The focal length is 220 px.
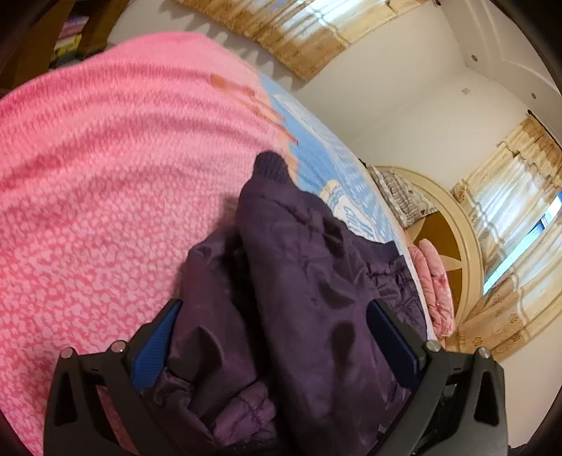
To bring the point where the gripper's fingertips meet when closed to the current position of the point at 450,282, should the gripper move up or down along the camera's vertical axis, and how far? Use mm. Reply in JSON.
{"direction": "down", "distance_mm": 267}

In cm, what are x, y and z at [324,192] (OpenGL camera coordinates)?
(10.1, 9.4, -41.9)

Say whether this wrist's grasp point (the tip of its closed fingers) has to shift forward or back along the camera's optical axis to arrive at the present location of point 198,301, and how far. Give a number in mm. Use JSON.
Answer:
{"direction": "back", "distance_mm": 29}

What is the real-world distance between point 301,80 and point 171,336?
2.095 metres

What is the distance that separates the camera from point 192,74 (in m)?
0.250

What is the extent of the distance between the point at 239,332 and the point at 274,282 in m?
0.034

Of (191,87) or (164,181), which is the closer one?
(164,181)

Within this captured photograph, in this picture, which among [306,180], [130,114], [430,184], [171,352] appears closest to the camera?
[171,352]

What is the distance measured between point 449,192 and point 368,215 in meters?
1.260

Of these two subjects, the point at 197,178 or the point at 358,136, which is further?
the point at 358,136

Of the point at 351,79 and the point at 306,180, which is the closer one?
the point at 306,180

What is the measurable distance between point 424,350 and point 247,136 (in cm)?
30.4

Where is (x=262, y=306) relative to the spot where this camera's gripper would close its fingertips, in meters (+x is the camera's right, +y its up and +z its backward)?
(-0.006, -0.002, 0.019)

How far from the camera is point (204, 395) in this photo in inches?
3.21

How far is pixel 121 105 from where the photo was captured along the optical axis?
12.4cm

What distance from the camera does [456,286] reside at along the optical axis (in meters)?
1.045

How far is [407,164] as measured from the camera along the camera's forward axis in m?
1.592

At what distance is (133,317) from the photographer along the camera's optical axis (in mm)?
88

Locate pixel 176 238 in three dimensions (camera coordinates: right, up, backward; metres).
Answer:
(-0.065, 0.000, -0.132)

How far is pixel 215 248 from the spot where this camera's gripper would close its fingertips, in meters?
0.048

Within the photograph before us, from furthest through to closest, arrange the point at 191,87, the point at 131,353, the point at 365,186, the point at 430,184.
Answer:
the point at 430,184 > the point at 365,186 > the point at 191,87 > the point at 131,353

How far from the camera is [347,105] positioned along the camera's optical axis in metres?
1.778

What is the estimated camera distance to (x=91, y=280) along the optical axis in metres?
0.077

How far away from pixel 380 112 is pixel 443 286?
1945mm

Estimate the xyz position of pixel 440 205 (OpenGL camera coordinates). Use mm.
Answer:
(1270, 259, -1273)

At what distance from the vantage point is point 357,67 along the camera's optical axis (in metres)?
1.420

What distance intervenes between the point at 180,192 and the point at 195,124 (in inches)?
3.88
